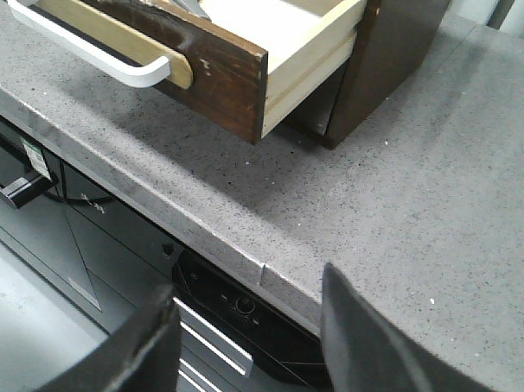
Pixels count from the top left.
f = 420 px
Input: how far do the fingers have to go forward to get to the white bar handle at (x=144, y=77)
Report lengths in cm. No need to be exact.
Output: I'd say 22 centimetres.
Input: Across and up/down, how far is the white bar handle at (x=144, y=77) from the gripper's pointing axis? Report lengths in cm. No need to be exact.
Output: You'd move 8 centimetres left and 4 centimetres up.
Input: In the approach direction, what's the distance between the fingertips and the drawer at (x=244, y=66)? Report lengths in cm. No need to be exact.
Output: 20 centimetres.
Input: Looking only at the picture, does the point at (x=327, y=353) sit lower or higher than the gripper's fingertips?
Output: In the picture, the point at (x=327, y=353) appears lower than the gripper's fingertips.
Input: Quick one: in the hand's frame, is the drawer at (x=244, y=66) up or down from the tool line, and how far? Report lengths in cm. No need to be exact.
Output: Shift 5 centimetres up.
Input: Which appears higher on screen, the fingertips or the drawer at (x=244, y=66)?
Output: In the shot, the drawer at (x=244, y=66) appears higher than the fingertips.
